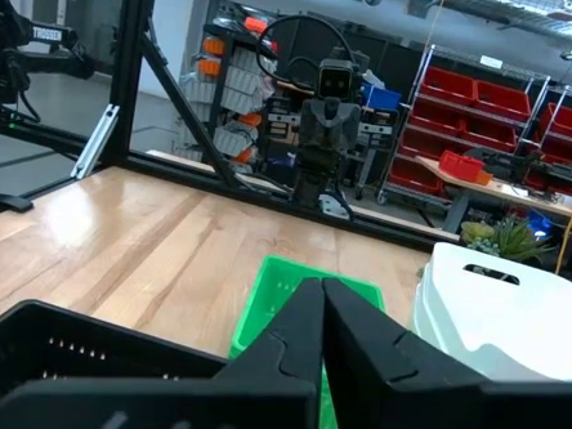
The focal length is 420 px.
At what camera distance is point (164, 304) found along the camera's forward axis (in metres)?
0.391

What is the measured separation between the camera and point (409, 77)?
3606 millimetres

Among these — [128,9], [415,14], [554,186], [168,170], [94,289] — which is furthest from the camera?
[415,14]

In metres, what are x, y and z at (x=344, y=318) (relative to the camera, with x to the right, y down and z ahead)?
(0.011, 0.020, 0.081)

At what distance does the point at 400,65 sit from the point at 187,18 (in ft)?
6.297

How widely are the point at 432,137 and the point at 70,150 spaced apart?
316.0 centimetres

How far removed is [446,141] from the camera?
11.159 feet

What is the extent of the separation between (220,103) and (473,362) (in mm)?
2795

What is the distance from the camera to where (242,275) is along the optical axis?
0.487 m

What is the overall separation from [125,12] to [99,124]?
0.597 feet

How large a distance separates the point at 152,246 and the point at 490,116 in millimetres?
3376

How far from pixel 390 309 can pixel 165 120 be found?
9.547 ft

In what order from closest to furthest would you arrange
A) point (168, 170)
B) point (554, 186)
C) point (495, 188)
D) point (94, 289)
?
1. point (94, 289)
2. point (168, 170)
3. point (495, 188)
4. point (554, 186)

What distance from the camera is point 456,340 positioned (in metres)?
0.299

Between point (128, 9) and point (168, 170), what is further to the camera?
point (168, 170)

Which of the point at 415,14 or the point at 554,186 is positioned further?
the point at 415,14

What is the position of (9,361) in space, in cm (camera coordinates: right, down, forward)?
(-16.0, 8.5, 23.6)

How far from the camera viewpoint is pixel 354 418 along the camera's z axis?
7.5cm

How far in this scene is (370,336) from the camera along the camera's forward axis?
0.072m

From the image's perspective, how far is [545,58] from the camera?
152.47 inches

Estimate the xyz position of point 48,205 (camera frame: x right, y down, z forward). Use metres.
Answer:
(-0.302, -0.011, 0.524)

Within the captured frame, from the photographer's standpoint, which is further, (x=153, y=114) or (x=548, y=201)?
(x=153, y=114)

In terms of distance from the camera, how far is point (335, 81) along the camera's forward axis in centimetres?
58.0
